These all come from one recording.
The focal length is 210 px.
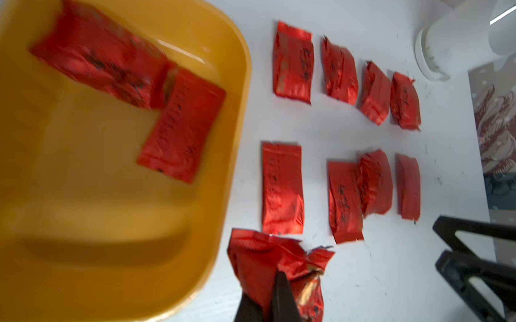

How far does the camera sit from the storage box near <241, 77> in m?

0.202 metres

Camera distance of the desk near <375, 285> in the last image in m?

0.302 metres

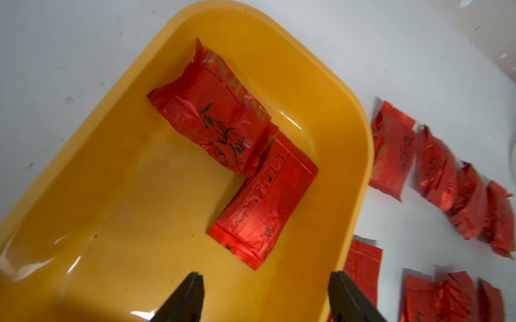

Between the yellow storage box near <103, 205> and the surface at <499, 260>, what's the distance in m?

0.526 metres

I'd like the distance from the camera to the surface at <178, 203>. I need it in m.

0.166 metres

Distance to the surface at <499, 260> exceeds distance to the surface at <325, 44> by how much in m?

0.062 metres

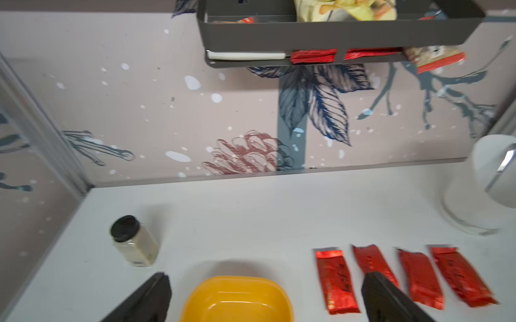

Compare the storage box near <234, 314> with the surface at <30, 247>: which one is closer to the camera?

the storage box near <234, 314>

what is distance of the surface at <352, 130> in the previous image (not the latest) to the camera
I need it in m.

0.170 metres

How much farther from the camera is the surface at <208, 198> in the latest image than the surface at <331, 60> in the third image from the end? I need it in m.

0.241 metres

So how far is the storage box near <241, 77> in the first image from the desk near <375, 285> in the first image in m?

0.332 metres

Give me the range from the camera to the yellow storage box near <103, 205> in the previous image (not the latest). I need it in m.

0.148 metres

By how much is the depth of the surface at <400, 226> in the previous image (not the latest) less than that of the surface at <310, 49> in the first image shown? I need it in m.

0.047 metres

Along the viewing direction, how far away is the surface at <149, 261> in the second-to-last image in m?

0.154 metres

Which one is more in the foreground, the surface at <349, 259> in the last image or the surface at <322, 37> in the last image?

the surface at <322, 37> in the last image

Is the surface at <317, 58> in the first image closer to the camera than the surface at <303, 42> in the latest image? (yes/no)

no

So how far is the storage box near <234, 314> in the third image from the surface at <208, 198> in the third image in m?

0.264 metres

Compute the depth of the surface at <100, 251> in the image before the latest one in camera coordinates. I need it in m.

0.146 metres

